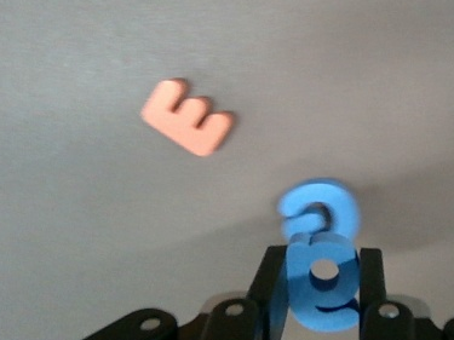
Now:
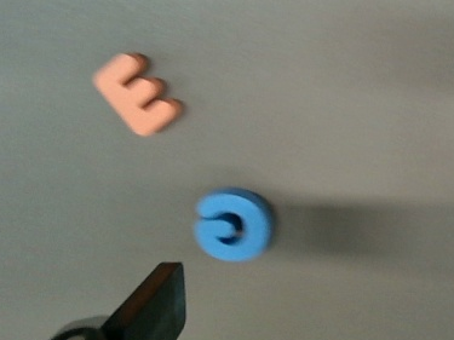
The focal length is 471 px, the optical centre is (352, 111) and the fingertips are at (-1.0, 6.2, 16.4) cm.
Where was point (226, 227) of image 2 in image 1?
[315, 219]
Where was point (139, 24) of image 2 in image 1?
[170, 49]
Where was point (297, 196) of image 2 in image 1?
[371, 167]
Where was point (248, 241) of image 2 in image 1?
[340, 225]
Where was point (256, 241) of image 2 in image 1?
[348, 222]
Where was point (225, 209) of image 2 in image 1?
[309, 201]
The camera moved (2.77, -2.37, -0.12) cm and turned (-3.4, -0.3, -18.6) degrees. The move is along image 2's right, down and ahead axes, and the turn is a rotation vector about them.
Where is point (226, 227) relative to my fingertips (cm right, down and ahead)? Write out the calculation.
In image 1: (315, 219)
Lens distortion: small
Corrected for the turn = (315, 219) rotated by (3.4, 0.3, 18.6) degrees = (290, 174)
Disparity in x = 290 − 226 = 64 px
Pixels from centre = 290 − 352 = -62 px
Depth = (focal length × move right − pixels from centre × move ahead) / disparity = (471 × 2.77 − (-62) × (-0.12)) / 64 = (1304.67 − 7.44) / 64 = 1297.23 / 64 = 20.3 cm
Right of the camera = (x − centre x) × depth / focal length = (226 − 352) × 20.3 / 471 = -5.4 cm
Down from the camera = (y − centre y) × depth / focal length = (227 − 111) × 20.3 / 471 = 5.0 cm
Offset = (right, down, depth) − fingertips = (-5.4, 5.0, 20.3) − (-1.0, 6.2, 16.4) = (-4.4, -1.2, 3.9) cm
Between the fingers? no
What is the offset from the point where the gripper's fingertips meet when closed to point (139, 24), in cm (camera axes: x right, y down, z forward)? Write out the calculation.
In image 1: (170, 49)
Lens distortion: small
Corrected for the turn = (170, 49) rotated by (3.4, 0.3, 18.6) degrees = (205, -34)
Disparity in x = 205 − 139 = 66 px
Pixels from centre = 205 − 352 = -147 px
Depth = (focal length × move right − pixels from centre × move ahead) / disparity = (471 × 2.77 − (-147) × (-0.12)) / 66 = (1304.67 − 17.64) / 66 = 1287.03 / 66 = 19.5 cm
Right of the camera = (x − centre x) × depth / focal length = (139 − 352) × 19.5 / 471 = -8.8 cm
Down from the camera = (y − centre y) × depth / focal length = (24 − 111) × 19.5 / 471 = -3.6 cm
Offset = (right, down, depth) − fingertips = (-8.8, -3.6, 19.5) − (-1.0, 6.2, 16.4) = (-7.8, -9.8, 3.1) cm
Between the fingers? no
